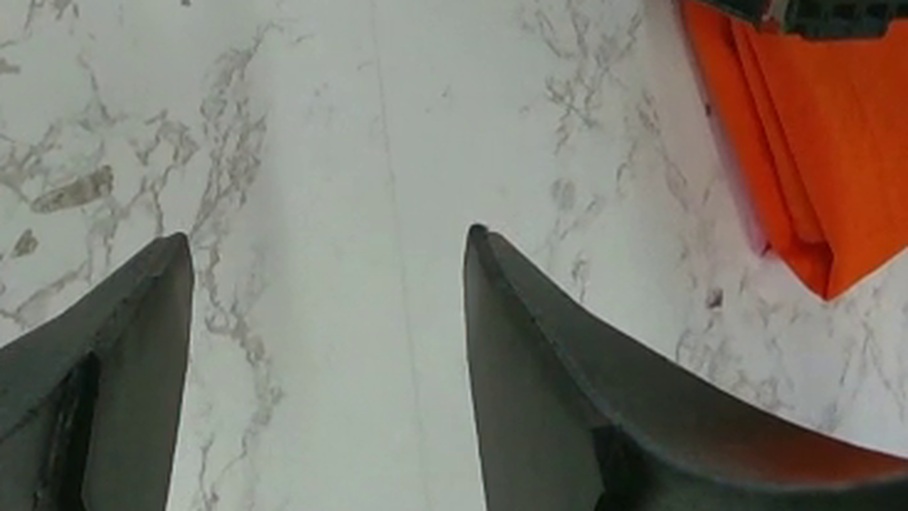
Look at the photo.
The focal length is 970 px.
Is the orange cloth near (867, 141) less than 0.2 meters from where the fingers end? Reply YES or NO.
=> NO
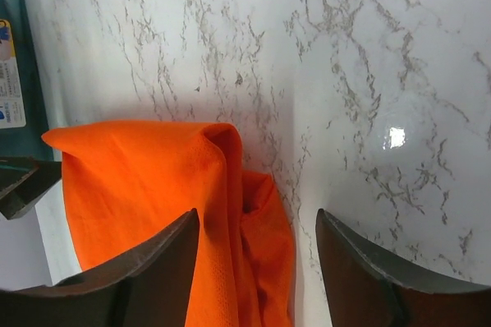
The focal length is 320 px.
Is the orange cloth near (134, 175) less than 0.2 meters from where the fingers end? Reply YES or NO.
=> YES
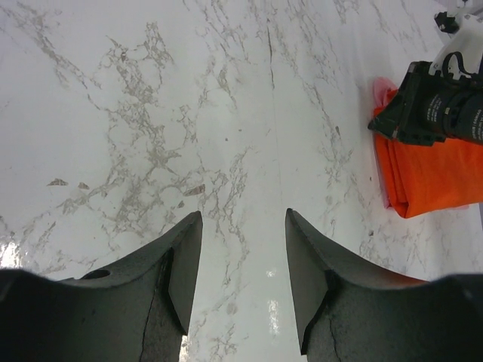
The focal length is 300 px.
Is the orange cloth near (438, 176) less than 0.62 meters from where the fingers end? Reply YES or NO.
=> YES
